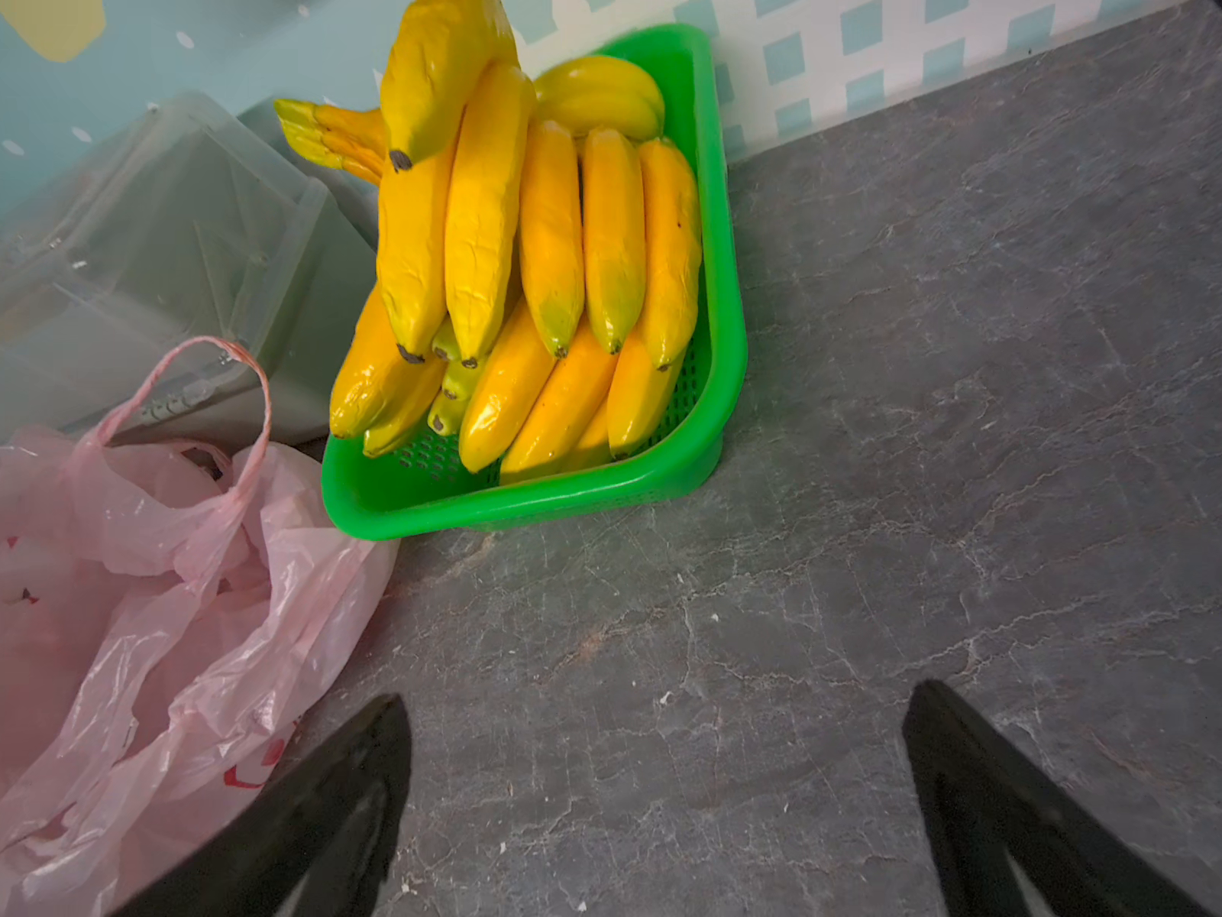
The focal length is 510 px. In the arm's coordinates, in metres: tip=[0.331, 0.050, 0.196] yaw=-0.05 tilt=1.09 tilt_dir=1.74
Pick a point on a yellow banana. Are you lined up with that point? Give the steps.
Yellow banana: at (611, 160)
Where the gripper would land, going straight down: (804, 782)
Error right in the picture: about -0.047 m
Error up in the picture: about 0.282 m
Picture right, in the arm's axes = (cos(yaw), sin(yaw)) = (cos(-0.05), sin(-0.05)) = (0.999, -0.050)
Picture up, in the arm's axes = (-sin(yaw), cos(yaw)) = (0.050, 0.999)
Move = error right * picture right + error up * picture up = -0.047 * (0.999, -0.050) + 0.282 * (0.050, 0.999) = (-0.033, 0.284) m
Goal = tip + move = (0.331, 0.050) + (-0.033, 0.284) = (0.298, 0.334) m
Distance to move = sqrt((-0.033)^2 + 0.284^2) = 0.286 m
Lined up (within 0.02 m)? 0.286 >= 0.02, so no
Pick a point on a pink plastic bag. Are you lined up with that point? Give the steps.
Pink plastic bag: at (153, 603)
Where the gripper would land, going straight down: (804, 782)
Error right in the picture: about -0.376 m
Error up in the picture: about 0.086 m
Picture right, in the arm's axes = (cos(yaw), sin(yaw)) = (cos(-0.05), sin(-0.05)) = (0.999, -0.050)
Picture up, in the arm's axes = (-sin(yaw), cos(yaw)) = (0.050, 0.999)
Move = error right * picture right + error up * picture up = -0.376 * (0.999, -0.050) + 0.086 * (0.050, 0.999) = (-0.371, 0.105) m
Goal = tip + move = (0.331, 0.050) + (-0.371, 0.105) = (-0.040, 0.155) m
Distance to move = sqrt((-0.371)^2 + 0.105^2) = 0.386 m
Lined up (within 0.02 m)? 0.386 >= 0.02, so no
